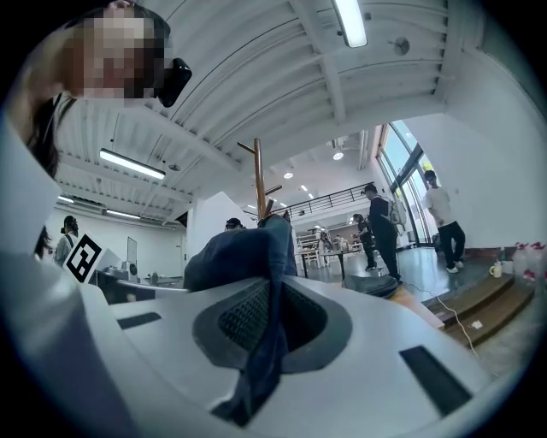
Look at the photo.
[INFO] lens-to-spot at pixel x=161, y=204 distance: 3.46 metres
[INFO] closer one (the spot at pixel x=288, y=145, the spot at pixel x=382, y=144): The spot at pixel x=288, y=145
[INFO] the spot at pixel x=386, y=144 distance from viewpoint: 3.51 metres
